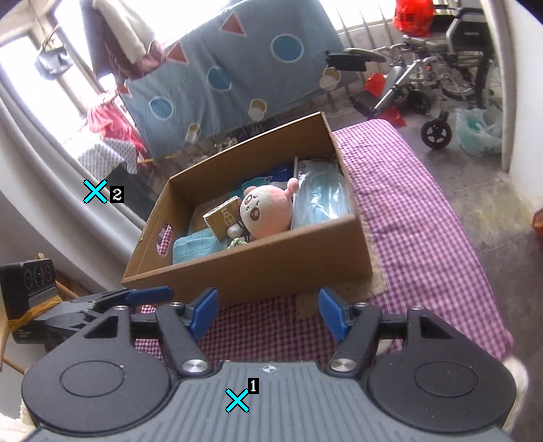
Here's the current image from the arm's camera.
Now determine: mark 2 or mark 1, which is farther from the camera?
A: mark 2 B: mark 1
A: mark 2

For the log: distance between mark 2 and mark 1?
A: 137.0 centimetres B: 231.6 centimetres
A: 137.0 centimetres

